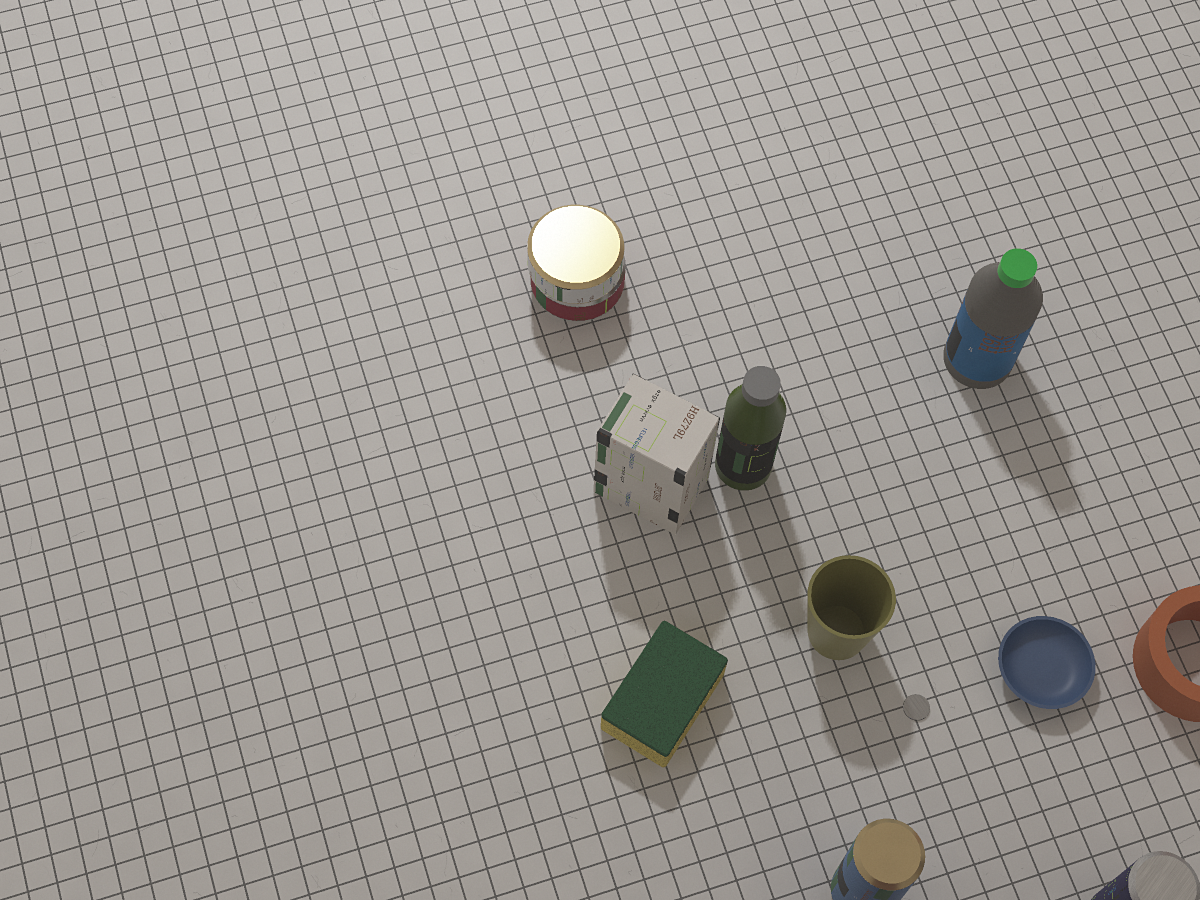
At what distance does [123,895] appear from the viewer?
1.565 meters

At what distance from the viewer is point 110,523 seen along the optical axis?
169.3cm

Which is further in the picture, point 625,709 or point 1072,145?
point 1072,145

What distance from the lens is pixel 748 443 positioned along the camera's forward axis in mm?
1634

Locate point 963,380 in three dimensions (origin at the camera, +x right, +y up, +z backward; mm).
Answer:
(321, 61, -1763)

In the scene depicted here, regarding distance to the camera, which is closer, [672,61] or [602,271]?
[602,271]

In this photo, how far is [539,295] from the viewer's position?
1.772 metres

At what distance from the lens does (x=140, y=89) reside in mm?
1874

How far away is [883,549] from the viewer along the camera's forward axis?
1702mm

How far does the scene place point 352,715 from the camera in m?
1.630

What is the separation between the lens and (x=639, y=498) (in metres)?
1.675

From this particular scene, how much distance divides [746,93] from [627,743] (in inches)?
25.52

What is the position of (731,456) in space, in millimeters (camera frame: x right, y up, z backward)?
(110, -5, -1670)

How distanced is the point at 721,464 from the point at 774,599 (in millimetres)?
123

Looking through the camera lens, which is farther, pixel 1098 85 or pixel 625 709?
pixel 1098 85

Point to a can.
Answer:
(880,863)

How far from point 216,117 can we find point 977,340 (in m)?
0.733

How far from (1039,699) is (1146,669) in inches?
3.55
